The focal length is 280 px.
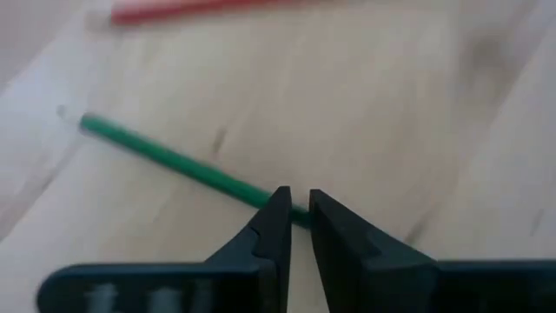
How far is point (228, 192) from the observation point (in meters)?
0.103

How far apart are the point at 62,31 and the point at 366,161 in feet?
0.435

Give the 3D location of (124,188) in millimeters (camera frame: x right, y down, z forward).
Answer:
(-57, 12, 105)

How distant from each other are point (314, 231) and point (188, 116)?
2.49 inches

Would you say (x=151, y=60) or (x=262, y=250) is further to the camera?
(x=151, y=60)

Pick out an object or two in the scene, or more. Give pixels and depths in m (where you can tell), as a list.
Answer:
- red pencil (187, 9)
- green pencil (169, 159): 0.105 m

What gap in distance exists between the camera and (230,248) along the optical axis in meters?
0.063

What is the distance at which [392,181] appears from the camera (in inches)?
3.95

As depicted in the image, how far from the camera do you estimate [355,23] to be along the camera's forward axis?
11.0 centimetres

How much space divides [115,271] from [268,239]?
0.124 ft

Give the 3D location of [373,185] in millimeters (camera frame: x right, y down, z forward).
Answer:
(35, 11, 100)

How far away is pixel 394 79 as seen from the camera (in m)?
0.106

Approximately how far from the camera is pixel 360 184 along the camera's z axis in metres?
0.101

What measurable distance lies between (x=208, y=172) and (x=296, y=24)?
6.7 centimetres

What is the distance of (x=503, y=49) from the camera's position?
106mm

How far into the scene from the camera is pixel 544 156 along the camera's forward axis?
99 mm
